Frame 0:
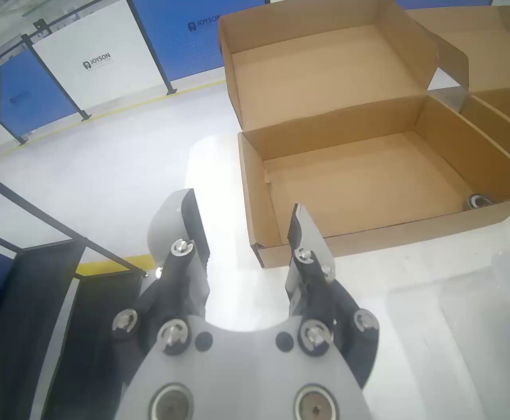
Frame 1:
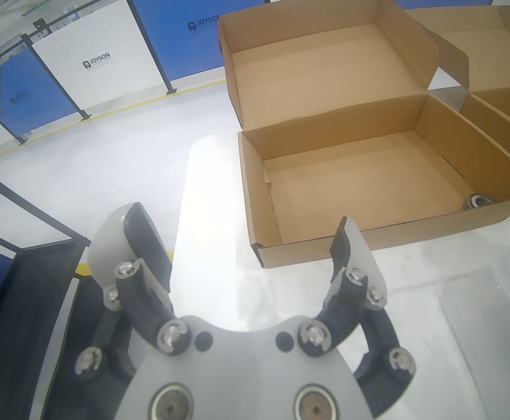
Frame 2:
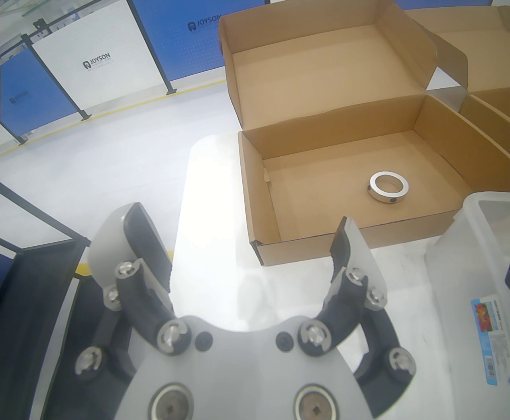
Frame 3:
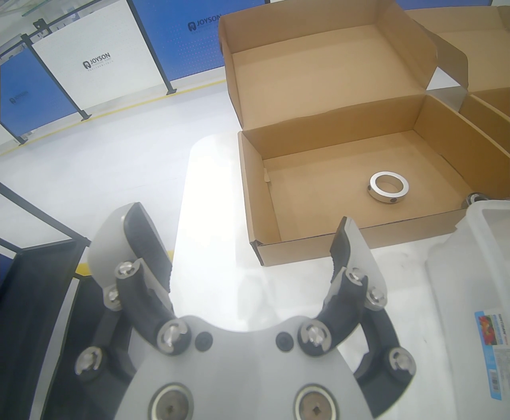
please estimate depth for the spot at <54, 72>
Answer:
It's about 230.1 centimeters away.
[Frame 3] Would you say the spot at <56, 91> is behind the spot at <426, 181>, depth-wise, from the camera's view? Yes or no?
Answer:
Yes.
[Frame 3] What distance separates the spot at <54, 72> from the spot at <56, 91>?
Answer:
Straight line: 30.5 centimeters.
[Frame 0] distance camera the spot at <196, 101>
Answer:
Looks like 235.0 centimeters.
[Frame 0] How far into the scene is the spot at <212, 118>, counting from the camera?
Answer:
Somewhere near 201.8 centimeters.
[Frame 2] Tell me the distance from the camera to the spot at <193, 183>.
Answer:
Somewhere near 37.0 centimeters.
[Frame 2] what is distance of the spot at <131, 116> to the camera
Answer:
I'd say 251.4 centimeters.
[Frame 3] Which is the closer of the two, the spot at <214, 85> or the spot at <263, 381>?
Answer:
The spot at <263, 381> is in front.
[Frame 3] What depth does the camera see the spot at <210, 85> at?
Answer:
Approximately 257.8 centimeters.
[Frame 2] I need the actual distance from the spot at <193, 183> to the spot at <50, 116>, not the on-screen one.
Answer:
That's roughly 420.9 centimeters.
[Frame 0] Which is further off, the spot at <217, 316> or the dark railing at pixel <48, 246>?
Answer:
The dark railing at pixel <48, 246>, I'd say.
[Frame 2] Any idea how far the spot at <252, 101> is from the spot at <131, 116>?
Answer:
289.7 centimeters or so.
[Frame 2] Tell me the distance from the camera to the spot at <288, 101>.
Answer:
32.4 centimeters or so.
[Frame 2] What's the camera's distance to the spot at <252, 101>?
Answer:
The spot at <252, 101> sits about 33.8 centimeters away.
